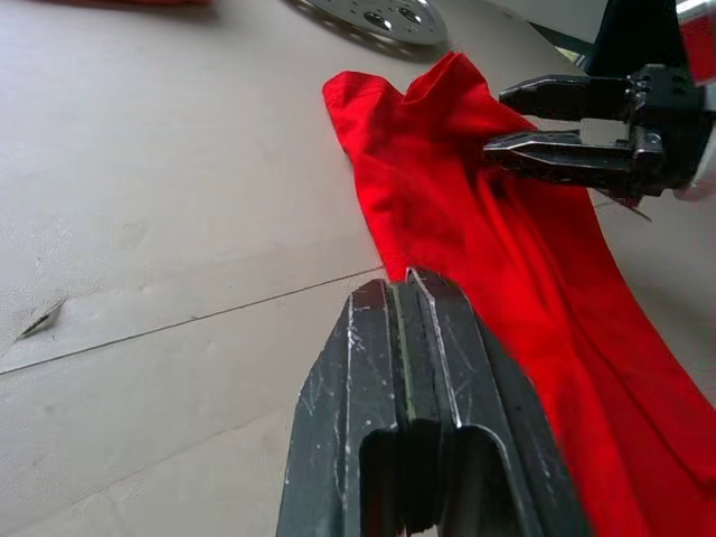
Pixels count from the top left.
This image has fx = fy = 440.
pixel (480, 263) distance from viewpoint ... 20.3 cm
pixel (615, 490) distance from viewpoint ... 14.9 cm
pixel (64, 187) distance from viewpoint ... 16.6 cm
pixel (235, 427) distance from viewpoint ... 13.2 cm
pixel (114, 395) distance from viewpoint ... 12.7 cm
